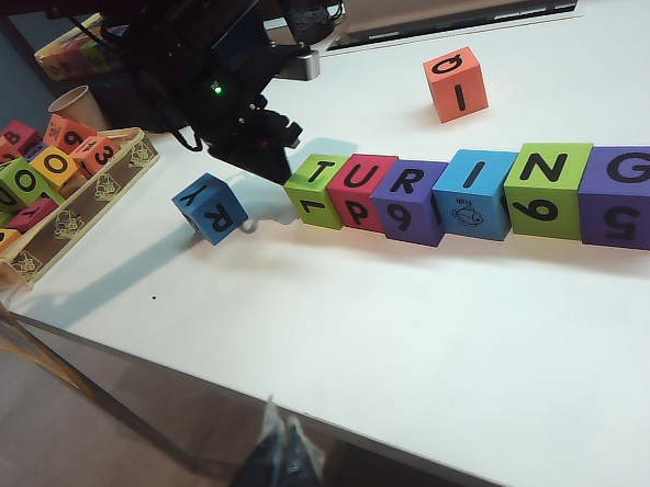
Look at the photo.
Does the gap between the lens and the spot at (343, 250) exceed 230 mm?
yes
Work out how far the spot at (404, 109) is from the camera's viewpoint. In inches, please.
The spot at (404, 109) sits about 23.3 in away.
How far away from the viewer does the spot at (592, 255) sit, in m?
I'd estimate 0.351 m.
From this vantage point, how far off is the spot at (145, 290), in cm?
The depth is 53.6 cm.
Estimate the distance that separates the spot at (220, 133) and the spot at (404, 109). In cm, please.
Approximately 25.1 cm.
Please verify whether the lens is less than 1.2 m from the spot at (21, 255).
yes
